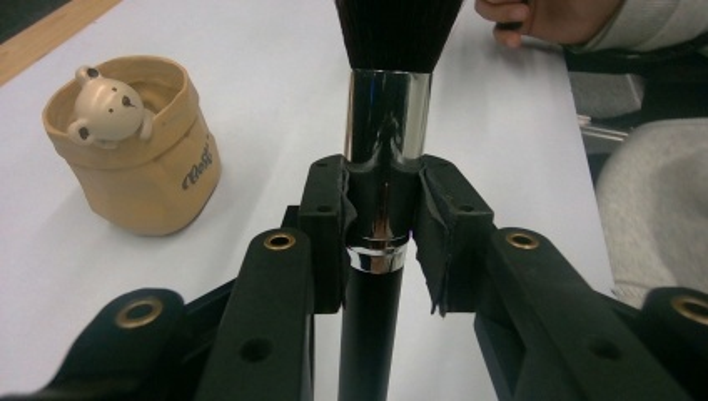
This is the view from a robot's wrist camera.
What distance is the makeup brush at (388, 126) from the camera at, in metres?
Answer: 0.088
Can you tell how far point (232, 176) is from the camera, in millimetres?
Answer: 264
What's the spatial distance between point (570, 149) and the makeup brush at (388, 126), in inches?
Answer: 10.1
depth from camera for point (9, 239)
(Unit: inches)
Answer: 9.0
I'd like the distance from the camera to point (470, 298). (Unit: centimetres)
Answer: 8.1
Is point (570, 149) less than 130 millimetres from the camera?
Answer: no
